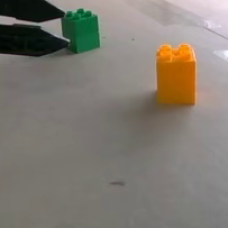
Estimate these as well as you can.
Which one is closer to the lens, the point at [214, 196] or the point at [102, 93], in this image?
the point at [214, 196]
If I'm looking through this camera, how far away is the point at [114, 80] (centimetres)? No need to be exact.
about 41 cm
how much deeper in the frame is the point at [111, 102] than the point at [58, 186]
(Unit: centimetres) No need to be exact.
about 9 cm
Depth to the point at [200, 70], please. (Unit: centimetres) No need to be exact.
about 42 cm
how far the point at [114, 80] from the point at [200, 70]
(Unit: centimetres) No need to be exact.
about 8 cm
